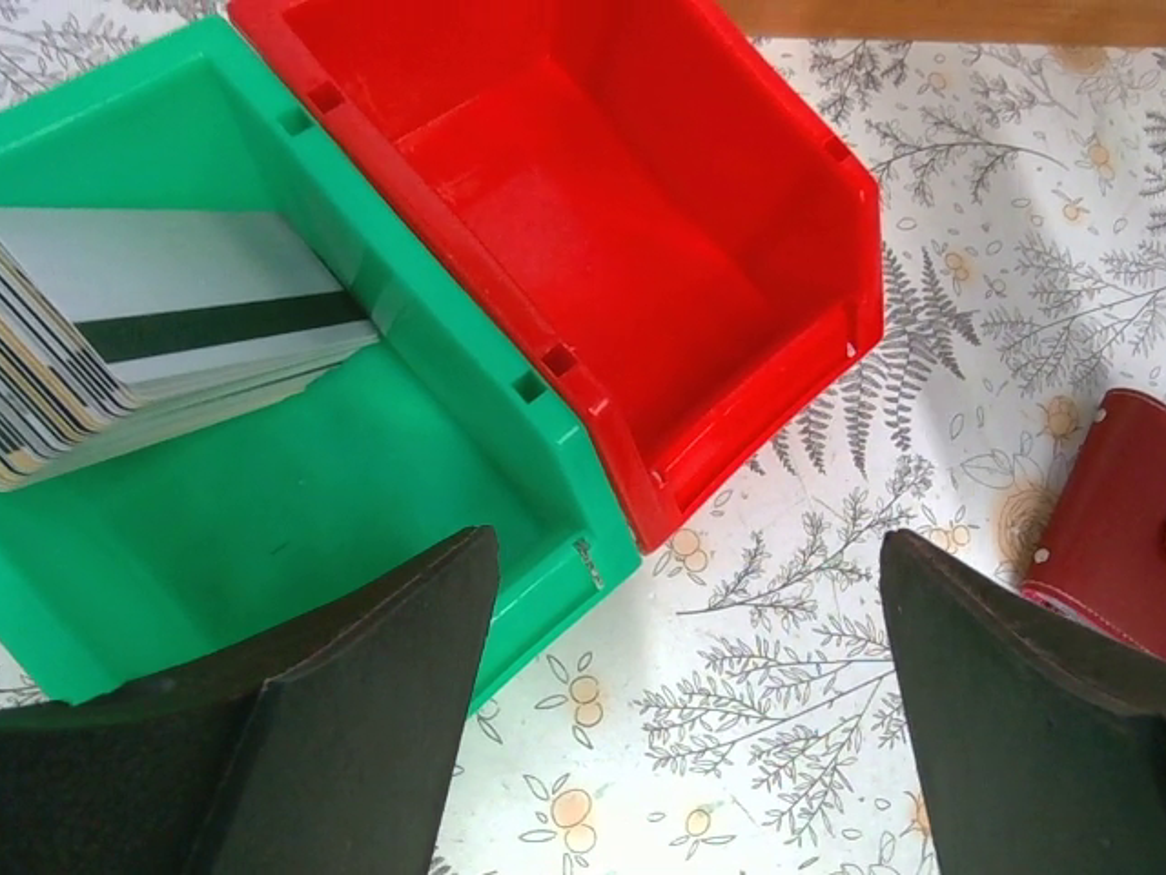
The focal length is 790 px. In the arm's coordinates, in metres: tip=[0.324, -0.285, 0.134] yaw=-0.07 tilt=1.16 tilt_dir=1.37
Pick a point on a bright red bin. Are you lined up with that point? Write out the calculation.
Bright red bin: pixel (631, 190)
Going straight down, the gripper lands at: (600, 586)
Offset right in the picture ≈ 0.011 m
Offset up in the picture ≈ 0.154 m
Picture right, in the arm's axes = (cos(yaw), sin(yaw)) = (cos(-0.07), sin(-0.07)) = (0.998, -0.070)
Picture up, in the arm's axes = (-sin(yaw), cos(yaw)) = (0.070, 0.998)
Move = offset right × picture right + offset up × picture up = 0.011 × (0.998, -0.070) + 0.154 × (0.070, 0.998) = (0.022, 0.153) m
Goal = tip + move = (0.324, -0.285) + (0.022, 0.153) = (0.346, -0.132) m
Distance to move = √(0.022² + 0.153²) = 0.155 m
Lined up (within 0.02 m)? 0.155 ≥ 0.02, so no
